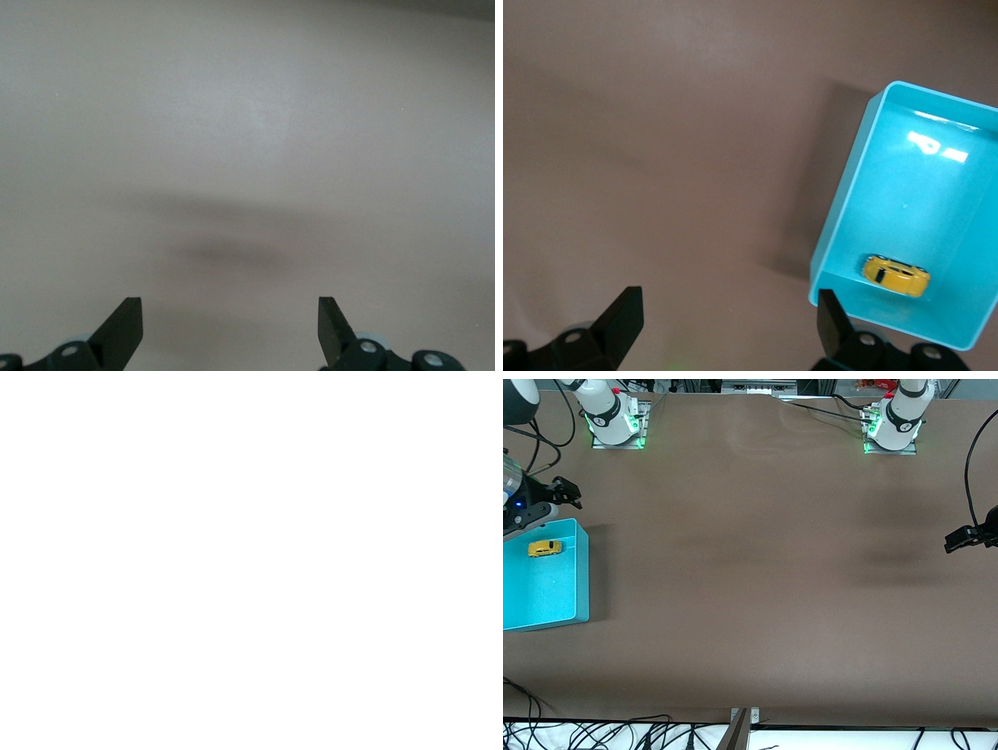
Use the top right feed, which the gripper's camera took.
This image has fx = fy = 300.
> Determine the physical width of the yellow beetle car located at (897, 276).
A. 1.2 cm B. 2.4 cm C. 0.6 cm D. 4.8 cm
D
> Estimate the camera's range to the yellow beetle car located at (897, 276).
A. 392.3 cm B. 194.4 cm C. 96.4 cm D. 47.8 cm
D
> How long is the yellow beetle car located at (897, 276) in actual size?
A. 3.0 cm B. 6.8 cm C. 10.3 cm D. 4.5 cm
C
